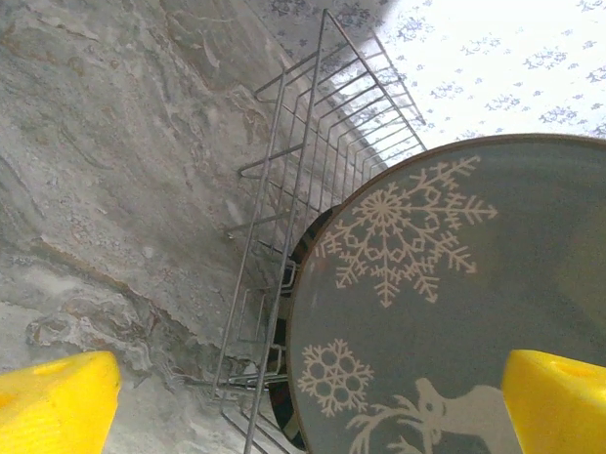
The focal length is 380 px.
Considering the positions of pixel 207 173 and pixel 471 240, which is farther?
pixel 207 173

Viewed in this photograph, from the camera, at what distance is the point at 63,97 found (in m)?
0.307

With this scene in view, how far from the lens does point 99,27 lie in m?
0.337

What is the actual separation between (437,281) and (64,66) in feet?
1.080

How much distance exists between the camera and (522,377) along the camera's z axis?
85 millimetres

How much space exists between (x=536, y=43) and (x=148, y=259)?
0.532 m

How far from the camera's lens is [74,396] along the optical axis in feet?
0.256

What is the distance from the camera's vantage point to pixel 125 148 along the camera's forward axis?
343mm

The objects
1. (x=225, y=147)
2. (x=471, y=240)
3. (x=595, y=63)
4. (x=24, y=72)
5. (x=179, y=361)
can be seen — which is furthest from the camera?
(x=595, y=63)

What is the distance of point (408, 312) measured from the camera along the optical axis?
0.182 m

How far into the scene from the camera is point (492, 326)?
0.548 ft

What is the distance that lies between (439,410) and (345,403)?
49 millimetres

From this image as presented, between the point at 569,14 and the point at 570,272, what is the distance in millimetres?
452

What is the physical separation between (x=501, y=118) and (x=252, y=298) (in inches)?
19.03

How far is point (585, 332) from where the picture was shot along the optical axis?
15.1cm

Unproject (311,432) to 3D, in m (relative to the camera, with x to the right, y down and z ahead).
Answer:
(0.005, 0.115, 0.214)

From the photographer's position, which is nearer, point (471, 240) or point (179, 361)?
point (471, 240)

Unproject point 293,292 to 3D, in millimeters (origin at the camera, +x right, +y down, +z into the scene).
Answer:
(-5, 36, 212)

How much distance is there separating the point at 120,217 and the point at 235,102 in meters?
0.204

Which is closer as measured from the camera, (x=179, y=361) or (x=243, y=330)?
(x=179, y=361)

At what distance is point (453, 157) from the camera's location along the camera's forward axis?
0.529ft

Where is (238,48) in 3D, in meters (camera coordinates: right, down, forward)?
(-0.080, -0.220, 0.471)

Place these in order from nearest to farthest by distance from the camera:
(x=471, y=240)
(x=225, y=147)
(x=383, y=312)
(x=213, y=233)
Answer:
(x=471, y=240), (x=383, y=312), (x=213, y=233), (x=225, y=147)
